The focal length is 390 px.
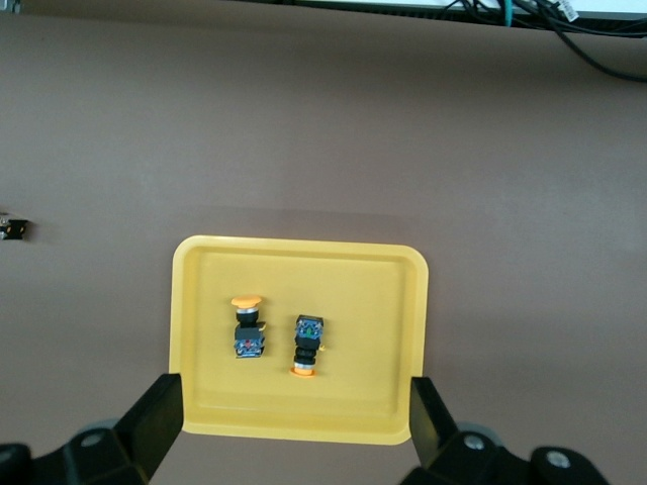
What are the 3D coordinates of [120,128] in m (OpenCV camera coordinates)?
(-0.283, -0.159, 0.534)

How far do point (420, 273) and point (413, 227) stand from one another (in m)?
0.065

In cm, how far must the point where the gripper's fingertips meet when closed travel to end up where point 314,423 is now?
40.7

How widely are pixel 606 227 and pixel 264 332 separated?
48.6 cm

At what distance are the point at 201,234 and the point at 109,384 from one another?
24.8cm

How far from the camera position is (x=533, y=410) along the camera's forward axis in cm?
53.3

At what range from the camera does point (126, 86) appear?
1.749ft

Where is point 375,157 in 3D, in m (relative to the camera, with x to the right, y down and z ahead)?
(0.067, -0.118, 0.528)

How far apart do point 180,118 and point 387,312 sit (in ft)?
1.273

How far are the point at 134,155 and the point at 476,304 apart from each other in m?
0.511

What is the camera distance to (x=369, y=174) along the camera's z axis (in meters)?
0.529

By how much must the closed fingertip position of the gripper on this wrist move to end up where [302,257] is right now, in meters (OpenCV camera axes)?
(-0.021, -0.042, 0.368)

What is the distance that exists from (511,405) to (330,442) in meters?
0.253

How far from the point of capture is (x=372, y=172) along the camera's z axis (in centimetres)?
52.9

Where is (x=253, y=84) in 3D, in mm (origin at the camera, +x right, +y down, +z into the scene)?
(-99, -217, 530)

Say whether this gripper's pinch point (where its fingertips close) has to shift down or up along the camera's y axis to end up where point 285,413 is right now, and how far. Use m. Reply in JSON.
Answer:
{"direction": "down", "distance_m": 0.174}

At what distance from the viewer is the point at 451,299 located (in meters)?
0.531

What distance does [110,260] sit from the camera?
1.768ft

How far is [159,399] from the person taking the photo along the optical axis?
0.128 m

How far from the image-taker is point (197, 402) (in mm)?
540

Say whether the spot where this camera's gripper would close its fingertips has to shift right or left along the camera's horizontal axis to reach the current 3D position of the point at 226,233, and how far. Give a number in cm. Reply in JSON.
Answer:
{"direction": "left", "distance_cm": 12.5}

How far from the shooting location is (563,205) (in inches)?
20.68
